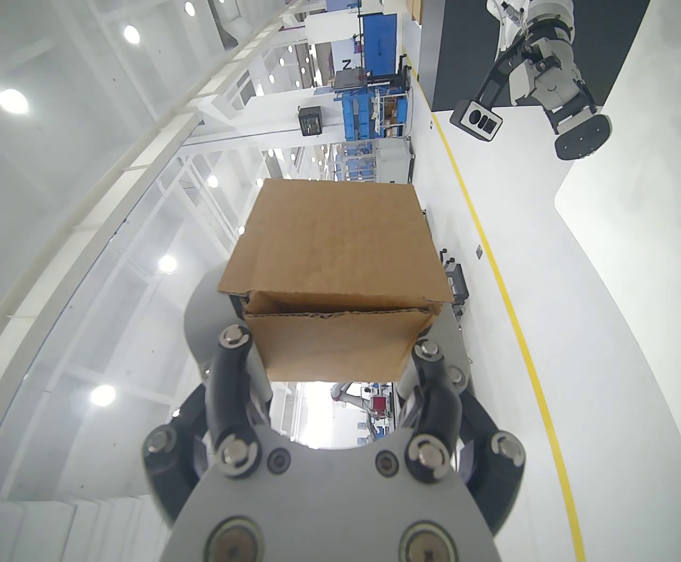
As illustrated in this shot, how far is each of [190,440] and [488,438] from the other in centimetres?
9.2

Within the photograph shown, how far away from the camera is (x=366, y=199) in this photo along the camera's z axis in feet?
0.42

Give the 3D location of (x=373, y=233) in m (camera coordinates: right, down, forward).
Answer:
(0.018, -0.023, 0.113)

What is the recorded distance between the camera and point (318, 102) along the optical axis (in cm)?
620.0

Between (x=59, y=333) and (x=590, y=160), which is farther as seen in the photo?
(x=59, y=333)

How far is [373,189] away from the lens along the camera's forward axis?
134 mm

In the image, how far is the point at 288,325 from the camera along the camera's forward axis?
0.10 metres

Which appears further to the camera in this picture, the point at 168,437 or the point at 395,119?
the point at 395,119

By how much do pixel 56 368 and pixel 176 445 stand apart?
6.21 meters

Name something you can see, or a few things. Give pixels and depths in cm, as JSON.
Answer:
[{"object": "carton", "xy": [333, 251], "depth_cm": 10.6}]

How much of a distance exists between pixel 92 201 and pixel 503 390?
688.5 cm

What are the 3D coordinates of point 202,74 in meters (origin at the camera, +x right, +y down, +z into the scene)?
(-3.419, -5.554, 6.361)

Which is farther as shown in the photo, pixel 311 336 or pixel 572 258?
pixel 572 258

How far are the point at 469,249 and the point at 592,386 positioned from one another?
6.080 feet

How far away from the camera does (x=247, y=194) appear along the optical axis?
7691 mm

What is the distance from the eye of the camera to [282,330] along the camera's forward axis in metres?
0.10

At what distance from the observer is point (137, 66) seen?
487.4 centimetres

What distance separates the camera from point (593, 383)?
4.028 feet
